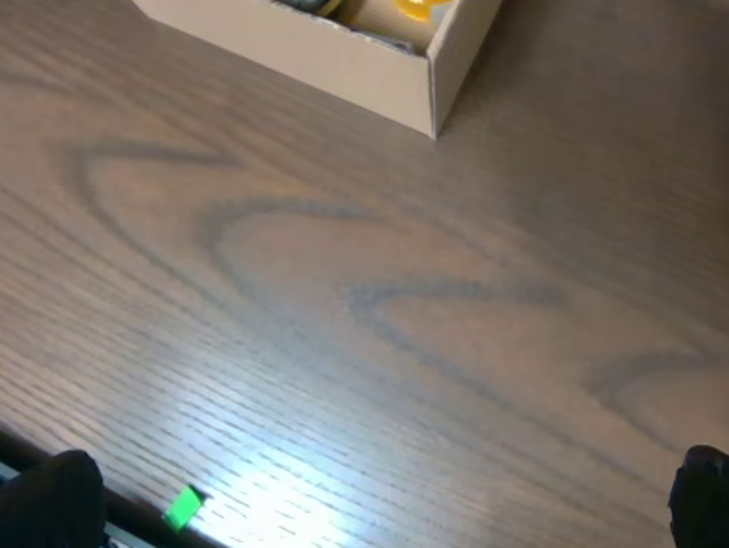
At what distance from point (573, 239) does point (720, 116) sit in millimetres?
103

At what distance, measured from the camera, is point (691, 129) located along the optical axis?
12.42 inches

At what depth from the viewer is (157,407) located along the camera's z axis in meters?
0.34

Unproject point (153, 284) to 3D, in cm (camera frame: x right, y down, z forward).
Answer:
(-12.2, 0.6, 34.7)

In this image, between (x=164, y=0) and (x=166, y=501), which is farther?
(x=166, y=501)

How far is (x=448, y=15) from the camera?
0.23 m

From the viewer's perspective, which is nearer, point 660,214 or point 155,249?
point 660,214

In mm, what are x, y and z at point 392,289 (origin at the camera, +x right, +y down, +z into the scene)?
(15, 9, 328)

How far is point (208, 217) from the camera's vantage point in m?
0.35

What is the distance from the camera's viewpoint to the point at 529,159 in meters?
0.33

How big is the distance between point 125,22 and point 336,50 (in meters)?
0.17

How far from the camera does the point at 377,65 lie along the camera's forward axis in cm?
26.3

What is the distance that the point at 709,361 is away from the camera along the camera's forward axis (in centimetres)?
30.2

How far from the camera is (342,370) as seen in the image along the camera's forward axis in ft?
1.07

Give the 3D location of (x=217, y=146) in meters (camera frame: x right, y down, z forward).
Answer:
(-0.085, -0.074, 0.350)

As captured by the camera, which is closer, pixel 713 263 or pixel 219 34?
pixel 713 263

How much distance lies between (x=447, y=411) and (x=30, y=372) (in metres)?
0.24

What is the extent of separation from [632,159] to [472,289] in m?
0.11

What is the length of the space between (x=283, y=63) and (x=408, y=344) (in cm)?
16.8

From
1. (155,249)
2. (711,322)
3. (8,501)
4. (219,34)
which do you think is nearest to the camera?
(8,501)

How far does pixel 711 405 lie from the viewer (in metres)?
0.30

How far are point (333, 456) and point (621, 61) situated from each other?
26.8 centimetres

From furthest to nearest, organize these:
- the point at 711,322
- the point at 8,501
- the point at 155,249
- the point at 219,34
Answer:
the point at 155,249 → the point at 219,34 → the point at 711,322 → the point at 8,501
